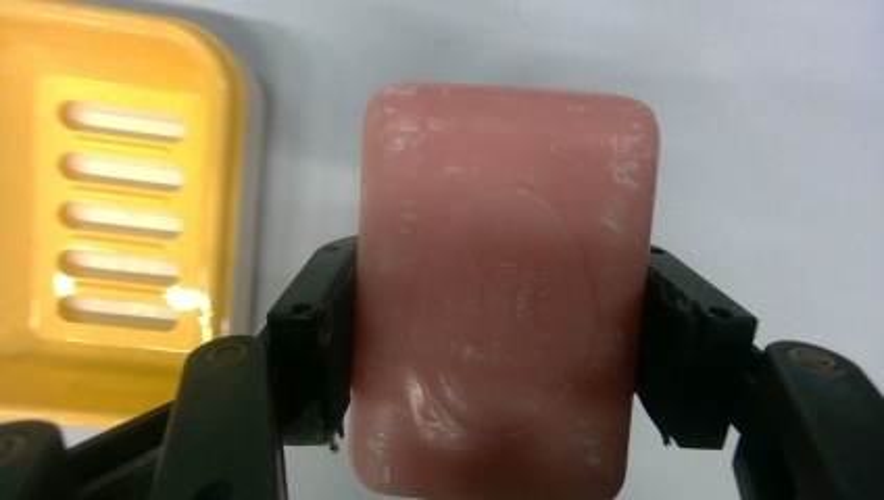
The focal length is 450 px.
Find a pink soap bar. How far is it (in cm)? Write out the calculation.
Location: (511, 171)
Edges: (358, 286), (641, 303)
Size in pixels = √((641 − 358)² + (303 − 286)²) = 284 px
Physical size ≈ 4.5 cm
Distance = focal length × physical size / size in pixels = 450 × 4.5 / 284 = 7.1 cm
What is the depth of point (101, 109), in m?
0.15
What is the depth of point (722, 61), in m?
0.18
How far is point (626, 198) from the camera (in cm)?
6.7
